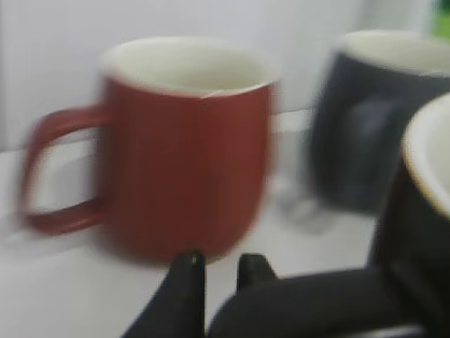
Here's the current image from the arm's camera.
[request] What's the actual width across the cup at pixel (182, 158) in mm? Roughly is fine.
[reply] 100 millimetres
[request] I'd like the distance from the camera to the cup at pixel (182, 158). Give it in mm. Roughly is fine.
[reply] 215 millimetres
